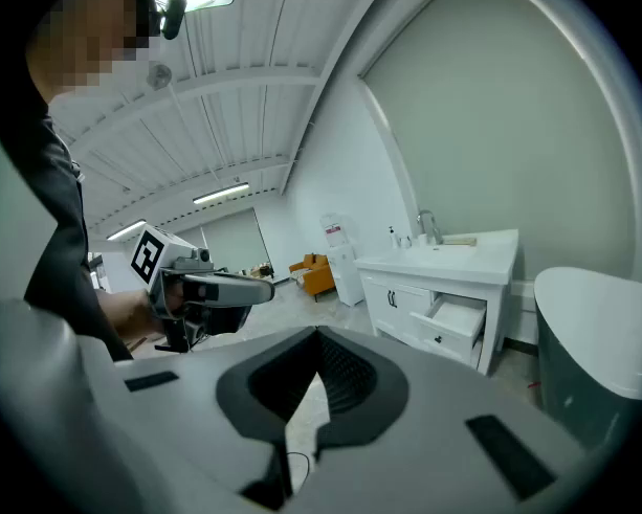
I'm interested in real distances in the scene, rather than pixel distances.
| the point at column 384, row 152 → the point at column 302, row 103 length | 5.0 feet |
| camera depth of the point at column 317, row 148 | 6.9 feet |
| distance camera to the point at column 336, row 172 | 6.2 feet |
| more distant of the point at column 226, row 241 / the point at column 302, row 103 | the point at column 226, row 241 |
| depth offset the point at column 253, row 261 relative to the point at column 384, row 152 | 10.0 feet |
